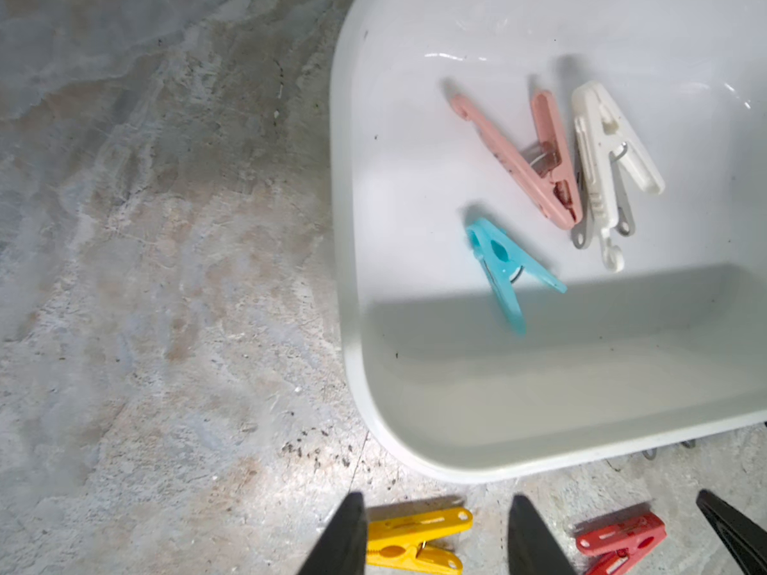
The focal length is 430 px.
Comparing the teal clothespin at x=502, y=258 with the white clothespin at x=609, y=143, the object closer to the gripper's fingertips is the teal clothespin.
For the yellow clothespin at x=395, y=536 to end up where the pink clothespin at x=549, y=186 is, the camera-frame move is 7 cm to the right, 15 cm up and 0 cm back.
